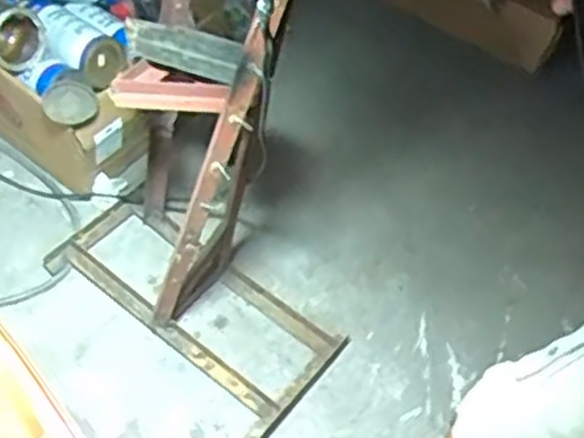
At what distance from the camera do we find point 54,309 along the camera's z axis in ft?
4.227

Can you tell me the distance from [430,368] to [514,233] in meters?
0.339

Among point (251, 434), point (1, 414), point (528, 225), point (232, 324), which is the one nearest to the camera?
point (1, 414)

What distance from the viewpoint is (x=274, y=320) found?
4.456 feet

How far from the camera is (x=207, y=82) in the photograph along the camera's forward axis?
3.461 ft

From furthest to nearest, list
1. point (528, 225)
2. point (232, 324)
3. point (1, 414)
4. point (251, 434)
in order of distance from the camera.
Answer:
point (528, 225), point (232, 324), point (251, 434), point (1, 414)

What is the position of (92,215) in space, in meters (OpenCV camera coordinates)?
(-0.348, -0.007, 1.404)

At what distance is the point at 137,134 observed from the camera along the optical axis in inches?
57.19

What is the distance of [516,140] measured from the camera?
1707 mm

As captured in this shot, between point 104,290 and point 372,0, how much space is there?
0.770 meters

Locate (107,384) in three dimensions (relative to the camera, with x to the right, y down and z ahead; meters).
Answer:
(-0.291, 0.260, 1.244)

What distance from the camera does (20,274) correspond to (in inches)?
51.83

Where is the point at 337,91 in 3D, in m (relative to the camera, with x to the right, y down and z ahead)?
(0.085, -0.246, 1.654)

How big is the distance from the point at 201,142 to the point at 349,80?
439 mm

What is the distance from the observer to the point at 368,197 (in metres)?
1.575

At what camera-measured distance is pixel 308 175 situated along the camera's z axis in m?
1.559

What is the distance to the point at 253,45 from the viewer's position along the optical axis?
0.951 m

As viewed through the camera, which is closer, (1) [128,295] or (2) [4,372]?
(2) [4,372]

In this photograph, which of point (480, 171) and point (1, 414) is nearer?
point (1, 414)

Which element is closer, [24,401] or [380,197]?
[24,401]

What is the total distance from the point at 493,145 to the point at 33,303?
948 millimetres

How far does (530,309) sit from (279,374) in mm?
454

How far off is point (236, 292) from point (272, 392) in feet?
0.629
